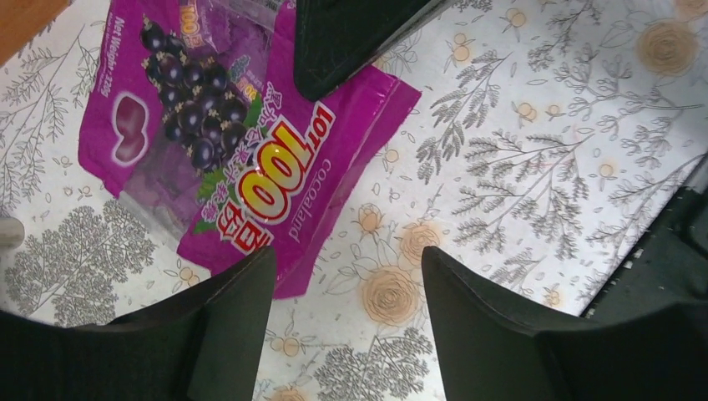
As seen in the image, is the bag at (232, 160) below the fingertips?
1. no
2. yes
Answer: 1.
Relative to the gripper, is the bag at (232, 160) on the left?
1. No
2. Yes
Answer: 2.
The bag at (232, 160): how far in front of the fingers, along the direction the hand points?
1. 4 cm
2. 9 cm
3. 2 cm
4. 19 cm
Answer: 1.
